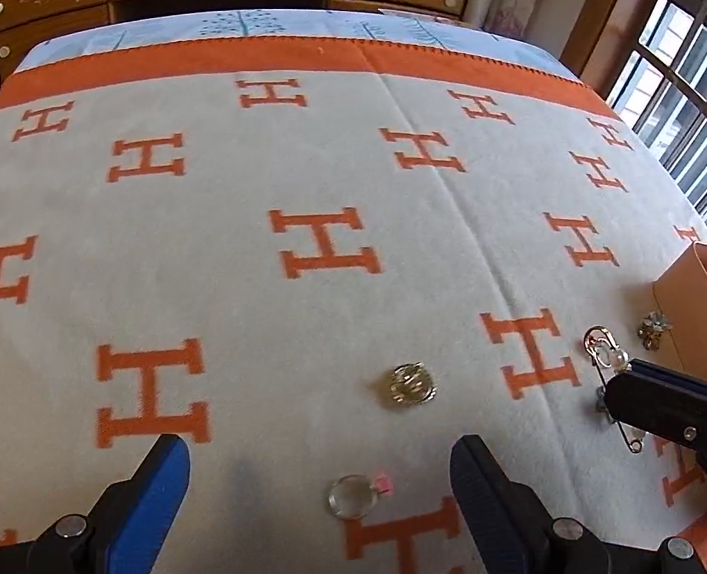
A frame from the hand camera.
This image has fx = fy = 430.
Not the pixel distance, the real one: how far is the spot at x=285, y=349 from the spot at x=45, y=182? Roughly 184 millimetres in a straight line.
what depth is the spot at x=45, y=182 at 203 millimetres from the camera.
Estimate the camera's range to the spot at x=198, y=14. About 382 millimetres from the camera.
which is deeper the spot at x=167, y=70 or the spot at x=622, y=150 That's the spot at x=622, y=150.
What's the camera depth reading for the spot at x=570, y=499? 153 millimetres or so.
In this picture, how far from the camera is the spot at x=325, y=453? About 150 millimetres from the camera.
